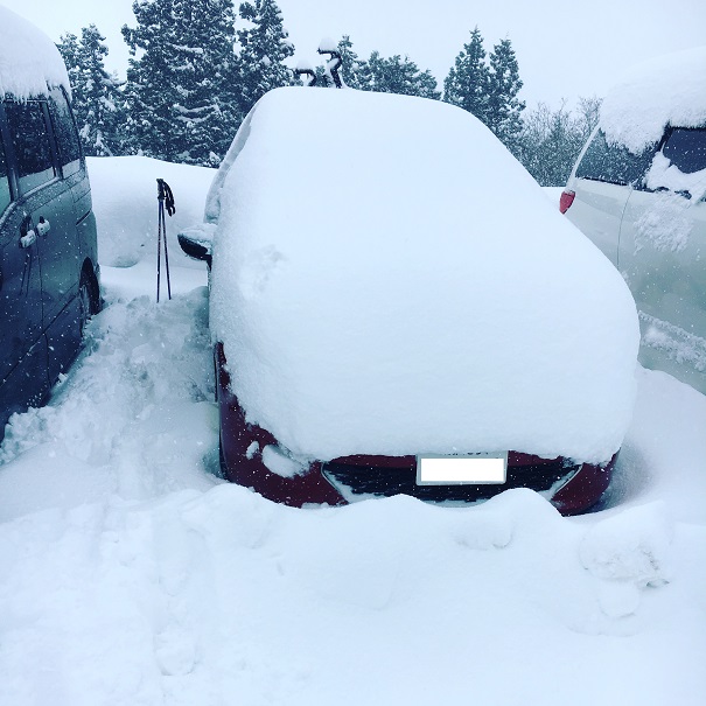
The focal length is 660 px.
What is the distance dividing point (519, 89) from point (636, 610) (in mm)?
37685

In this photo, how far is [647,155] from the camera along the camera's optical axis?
157 inches

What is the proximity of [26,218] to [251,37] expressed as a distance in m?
31.5

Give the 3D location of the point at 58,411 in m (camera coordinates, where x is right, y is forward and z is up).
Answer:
(-1.32, 2.94, -0.26)

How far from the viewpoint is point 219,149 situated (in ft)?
101

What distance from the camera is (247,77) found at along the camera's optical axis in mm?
30906

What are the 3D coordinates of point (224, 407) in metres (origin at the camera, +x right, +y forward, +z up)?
(-0.46, 2.34, -0.20)

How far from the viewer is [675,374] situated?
358cm

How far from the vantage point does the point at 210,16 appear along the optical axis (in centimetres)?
3033

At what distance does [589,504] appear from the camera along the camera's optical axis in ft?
7.64

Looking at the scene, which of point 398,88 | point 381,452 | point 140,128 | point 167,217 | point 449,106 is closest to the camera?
point 381,452

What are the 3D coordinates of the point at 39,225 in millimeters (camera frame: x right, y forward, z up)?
(-1475, 3082, 598)

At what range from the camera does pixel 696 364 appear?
134 inches

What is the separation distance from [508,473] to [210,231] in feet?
6.69

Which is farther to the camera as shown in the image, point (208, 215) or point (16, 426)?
point (208, 215)

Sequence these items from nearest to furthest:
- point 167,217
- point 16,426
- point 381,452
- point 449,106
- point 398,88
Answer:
point 381,452, point 16,426, point 449,106, point 167,217, point 398,88

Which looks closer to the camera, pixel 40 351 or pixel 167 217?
pixel 40 351

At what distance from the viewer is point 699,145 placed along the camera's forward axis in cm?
357

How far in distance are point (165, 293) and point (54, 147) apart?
203 centimetres

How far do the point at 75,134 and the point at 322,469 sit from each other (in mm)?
3546

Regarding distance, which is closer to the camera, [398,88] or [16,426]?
[16,426]

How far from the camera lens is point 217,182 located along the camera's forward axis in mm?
4004

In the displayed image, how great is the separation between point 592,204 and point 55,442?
12.1 feet
